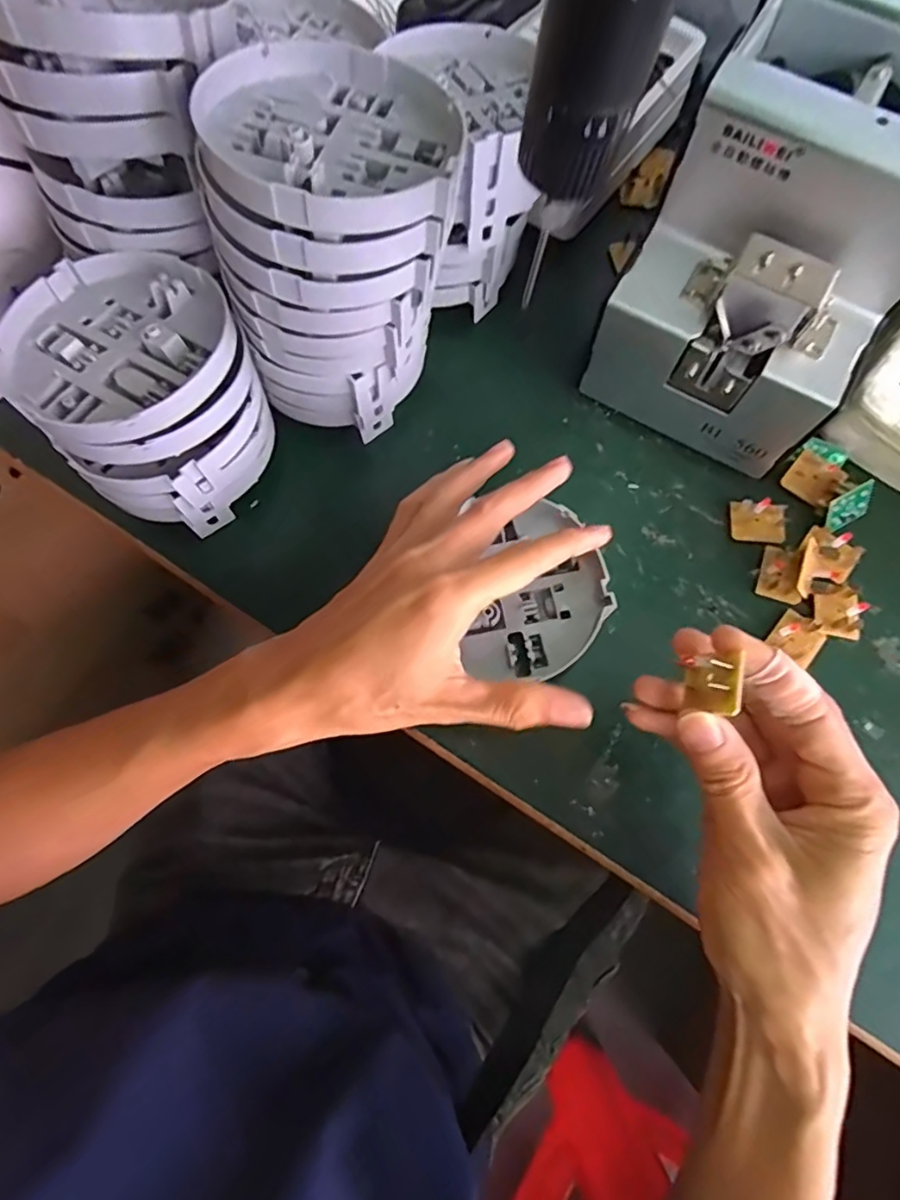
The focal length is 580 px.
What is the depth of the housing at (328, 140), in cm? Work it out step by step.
Opposite edges: (196, 140), (465, 140)
Actual size ≈ 10.9 cm
Size in the image = 465 − 196 = 269 px
Depth = focal length × actual size ÷ size in the image = 580 × 10.9 ÷ 269 = 23.5 cm
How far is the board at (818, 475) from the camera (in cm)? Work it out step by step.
Opposite edges: (791, 463), (839, 495)
Actual size ≈ 3.4 cm
Size in the image = √((839 − 791)² + (495 − 463)²) = 58 px
Depth = focal length × actual size ÷ size in the image = 580 × 3.4 ÷ 58 = 34.0 cm
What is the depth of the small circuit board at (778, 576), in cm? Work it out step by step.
Opposite edges: (778, 546), (778, 602)
Actual size ≈ 3.1 cm
Size in the image = 602 − 546 = 56 px
Depth = focal length × actual size ÷ size in the image = 580 × 3.1 ÷ 56 = 32.1 cm
